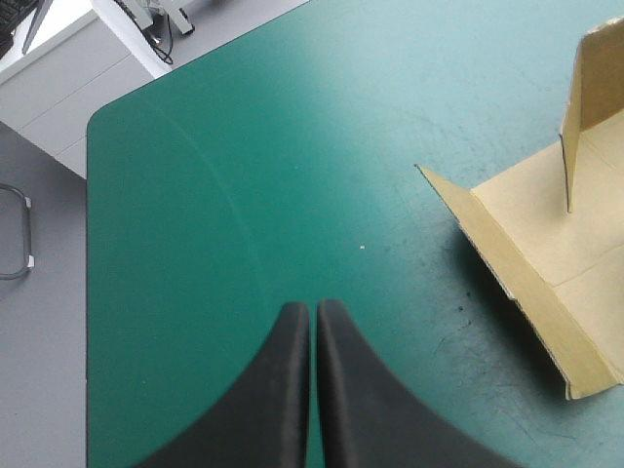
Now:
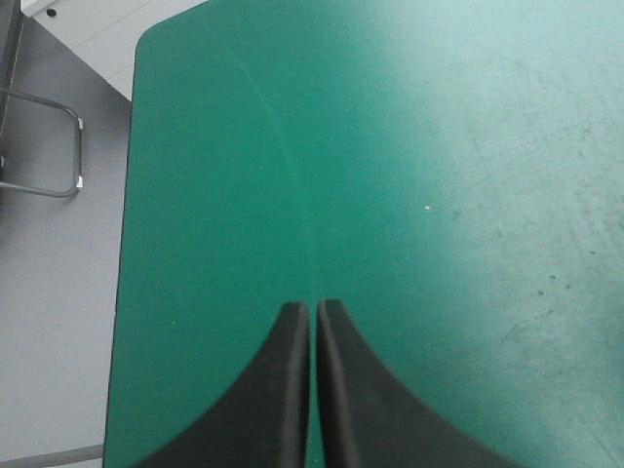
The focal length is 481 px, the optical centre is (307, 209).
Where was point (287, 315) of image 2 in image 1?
on the gripper
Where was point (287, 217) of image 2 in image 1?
[241, 269]
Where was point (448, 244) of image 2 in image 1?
[382, 275]
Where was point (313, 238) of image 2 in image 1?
[266, 285]
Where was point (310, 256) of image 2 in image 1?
[265, 302]
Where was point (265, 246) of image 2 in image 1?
[224, 297]
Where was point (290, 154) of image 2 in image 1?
[238, 212]
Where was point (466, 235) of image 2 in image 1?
[396, 266]
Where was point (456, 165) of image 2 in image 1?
[382, 207]
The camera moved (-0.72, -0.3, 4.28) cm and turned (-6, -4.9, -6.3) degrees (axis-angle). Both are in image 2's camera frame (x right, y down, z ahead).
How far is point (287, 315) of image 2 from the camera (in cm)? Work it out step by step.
Match in image 1: it moves with the camera, so can't triangulate
Depth ≈ 10.7 cm
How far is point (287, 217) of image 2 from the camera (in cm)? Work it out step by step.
Match in image 1: (241, 269)
Lens distortion: small
With the camera's turn undone = (241, 269) rotated by (6, 4.9, 6.3) degrees = (279, 213)
Parallax in x = 279 − 287 = -8 px, too small to triangulate
Depth ≈ 34.1 cm
